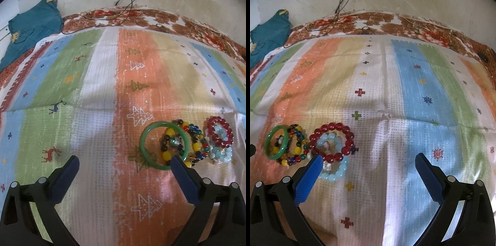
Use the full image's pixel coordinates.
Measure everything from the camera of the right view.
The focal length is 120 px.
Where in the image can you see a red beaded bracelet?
(333, 143)

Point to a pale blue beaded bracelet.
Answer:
[337, 173]

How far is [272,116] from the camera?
0.648ft

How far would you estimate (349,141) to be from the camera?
0.555 ft

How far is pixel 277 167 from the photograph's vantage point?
149 mm

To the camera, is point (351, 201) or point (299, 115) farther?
point (299, 115)

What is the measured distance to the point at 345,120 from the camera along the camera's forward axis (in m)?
0.194

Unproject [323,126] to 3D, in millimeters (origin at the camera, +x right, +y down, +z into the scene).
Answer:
(-81, 6, 180)

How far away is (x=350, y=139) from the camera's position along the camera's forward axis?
173 millimetres

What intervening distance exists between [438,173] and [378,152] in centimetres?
10.6

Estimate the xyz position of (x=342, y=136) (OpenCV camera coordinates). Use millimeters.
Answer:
(-48, 22, 182)

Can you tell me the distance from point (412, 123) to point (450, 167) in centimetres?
10.6

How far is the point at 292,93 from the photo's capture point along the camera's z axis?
0.751 feet

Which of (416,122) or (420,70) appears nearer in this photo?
(416,122)

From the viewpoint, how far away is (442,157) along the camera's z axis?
0.542ft

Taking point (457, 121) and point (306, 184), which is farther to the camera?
point (457, 121)

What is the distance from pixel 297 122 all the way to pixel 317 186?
0.413 ft

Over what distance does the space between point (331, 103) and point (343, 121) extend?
0.155ft

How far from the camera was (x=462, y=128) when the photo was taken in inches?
7.60
